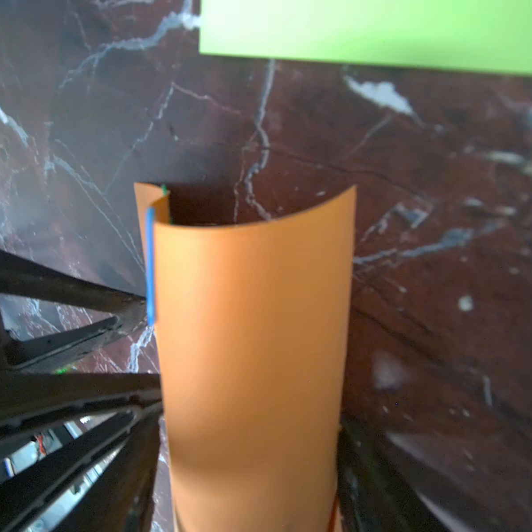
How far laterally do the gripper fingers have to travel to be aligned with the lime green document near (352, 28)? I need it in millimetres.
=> right 22
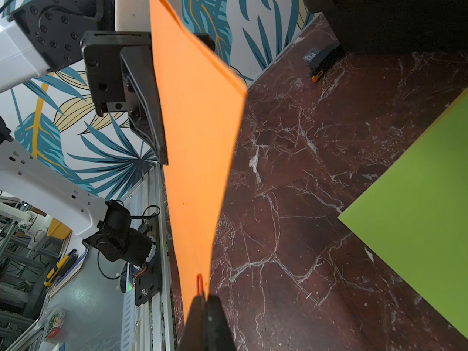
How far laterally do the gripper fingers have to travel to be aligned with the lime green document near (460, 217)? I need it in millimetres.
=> right 238
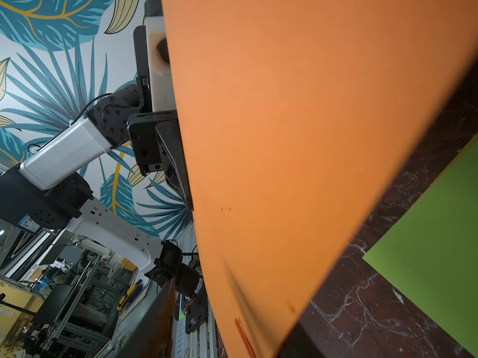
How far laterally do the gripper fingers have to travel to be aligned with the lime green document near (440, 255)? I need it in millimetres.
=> right 241
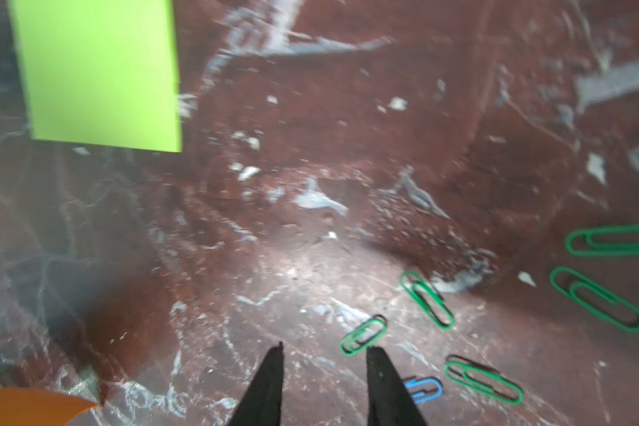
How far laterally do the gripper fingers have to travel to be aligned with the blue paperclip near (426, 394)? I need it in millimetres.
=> right 44
